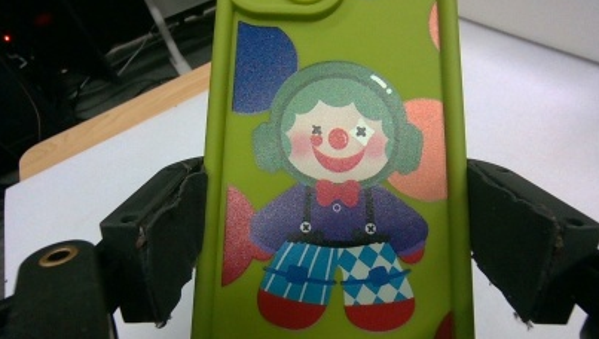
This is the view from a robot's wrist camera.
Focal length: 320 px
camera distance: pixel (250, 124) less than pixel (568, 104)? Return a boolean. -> True
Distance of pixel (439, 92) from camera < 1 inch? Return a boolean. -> False
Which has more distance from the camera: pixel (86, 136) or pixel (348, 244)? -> Pixel (86, 136)
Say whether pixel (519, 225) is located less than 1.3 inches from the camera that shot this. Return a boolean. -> False
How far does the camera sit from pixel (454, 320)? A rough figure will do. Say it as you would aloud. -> Three inches
